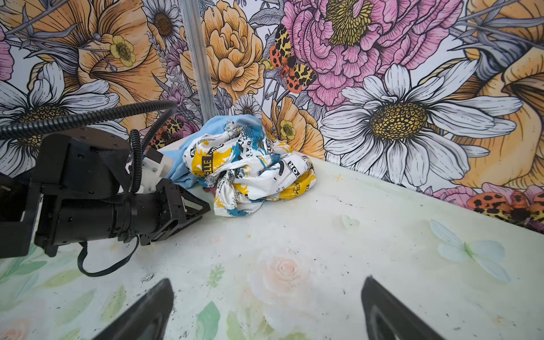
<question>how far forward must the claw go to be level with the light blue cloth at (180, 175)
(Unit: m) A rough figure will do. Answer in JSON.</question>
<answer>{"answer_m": 0.33}</answer>
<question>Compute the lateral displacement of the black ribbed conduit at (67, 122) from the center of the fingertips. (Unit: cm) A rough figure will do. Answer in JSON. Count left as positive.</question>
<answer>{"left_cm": 16}</answer>
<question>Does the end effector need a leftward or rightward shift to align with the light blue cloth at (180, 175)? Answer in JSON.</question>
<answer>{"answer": "left"}</answer>
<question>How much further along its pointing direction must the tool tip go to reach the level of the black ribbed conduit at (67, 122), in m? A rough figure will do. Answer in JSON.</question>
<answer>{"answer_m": 0.10}</answer>
